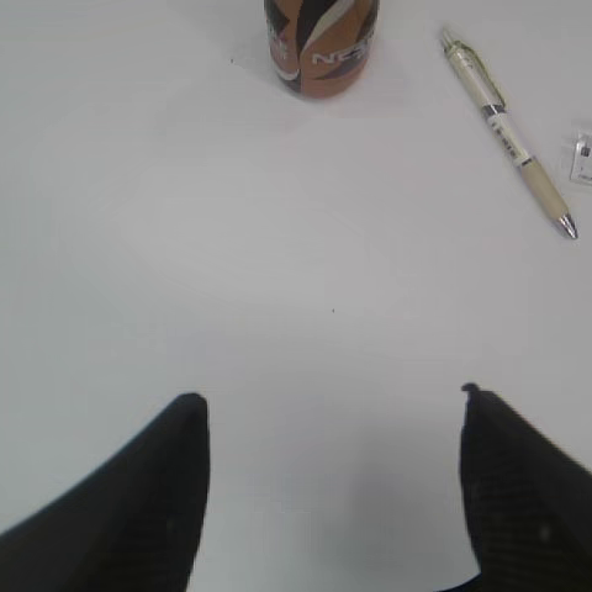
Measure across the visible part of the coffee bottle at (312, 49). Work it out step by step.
True span ≈ 5.1 cm
Edges: (270, 49), (369, 49)
Span in pixels = 369 − 270 = 99 px
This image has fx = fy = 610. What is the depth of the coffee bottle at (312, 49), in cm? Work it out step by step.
Depth = focal length × true span / span in pixels = 610 × 5.1 / 99 = 31.4 cm
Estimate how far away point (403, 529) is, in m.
0.356
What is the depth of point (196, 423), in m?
0.107
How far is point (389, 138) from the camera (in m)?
0.368
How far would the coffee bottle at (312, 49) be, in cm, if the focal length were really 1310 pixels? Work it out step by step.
Depth = focal length × true span / span in pixels = 1310 × 5.1 / 99 = 67.5 cm
